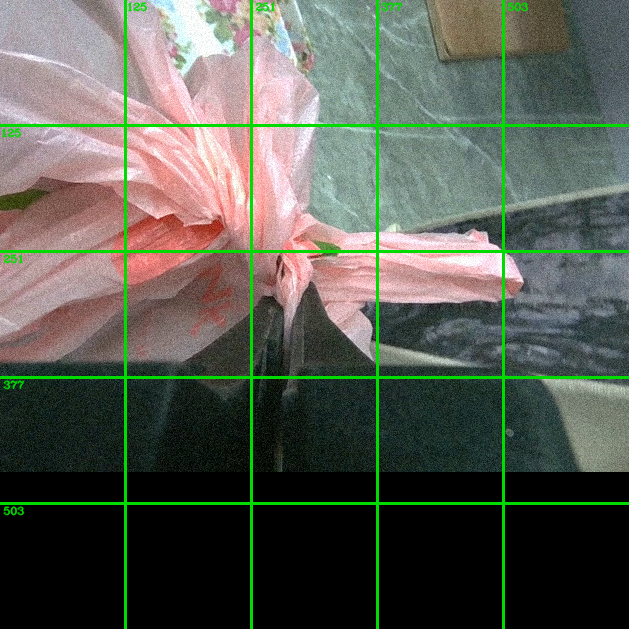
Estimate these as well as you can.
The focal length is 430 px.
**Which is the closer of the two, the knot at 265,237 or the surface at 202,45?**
knot at 265,237

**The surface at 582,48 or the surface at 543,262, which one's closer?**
surface at 543,262

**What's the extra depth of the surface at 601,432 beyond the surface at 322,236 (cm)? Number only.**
3.3

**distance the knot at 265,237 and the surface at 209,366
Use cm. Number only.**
4.6

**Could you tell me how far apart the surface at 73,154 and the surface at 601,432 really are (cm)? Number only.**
21.3

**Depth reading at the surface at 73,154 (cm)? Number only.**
10.8

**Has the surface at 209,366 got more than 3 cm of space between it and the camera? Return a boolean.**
true

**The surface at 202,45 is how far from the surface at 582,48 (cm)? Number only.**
53.3

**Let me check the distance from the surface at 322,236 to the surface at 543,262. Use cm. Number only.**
18.0

